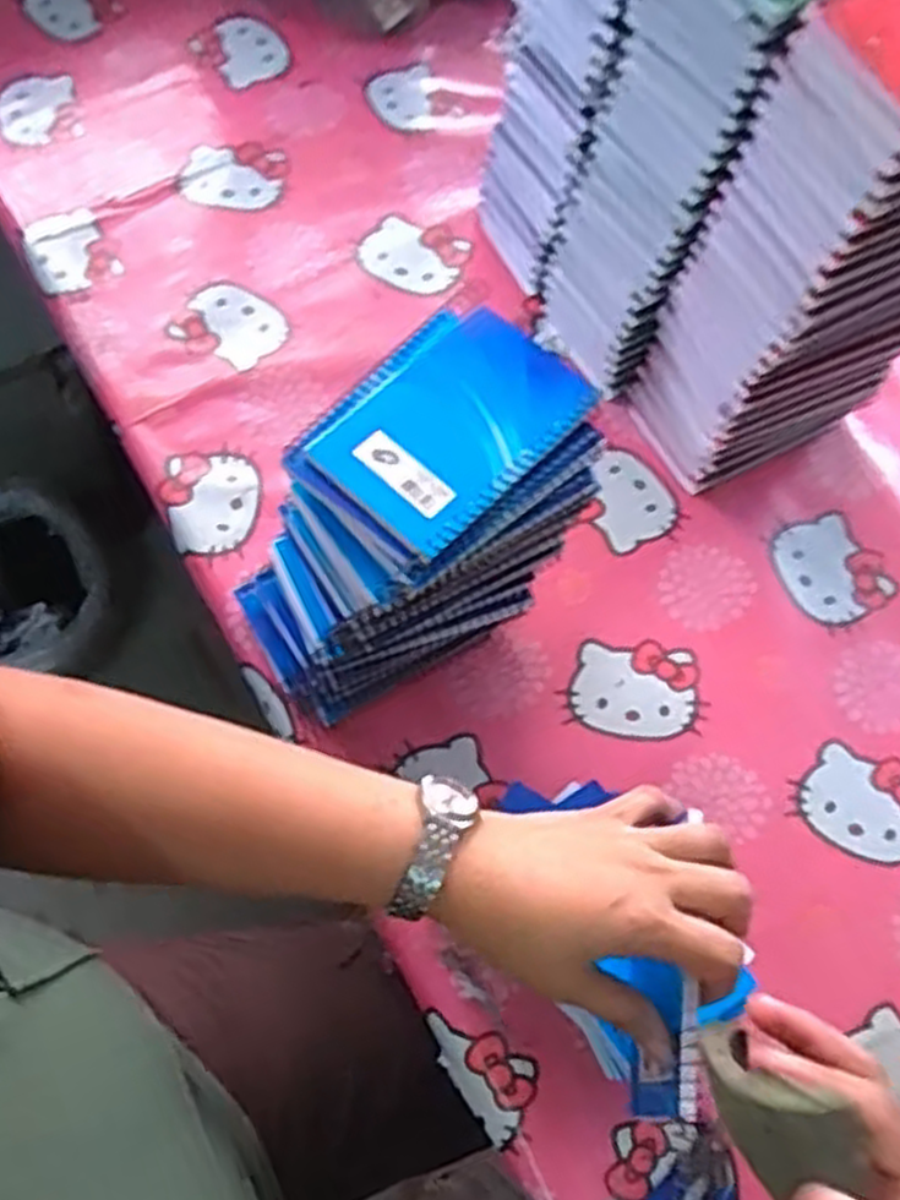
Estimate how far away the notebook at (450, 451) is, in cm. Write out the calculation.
Opposite edges: (359, 511), (538, 344)
Actual span ~ 12.1 cm
Span in pixels = sqrt((538 - 359)**2 + (511 - 344)**2) = 245 px
Focal length ~ 970 px
Distance from the camera = focal length * actual span / span in pixels = 970 * 12.1 / 245 = 47.9 cm
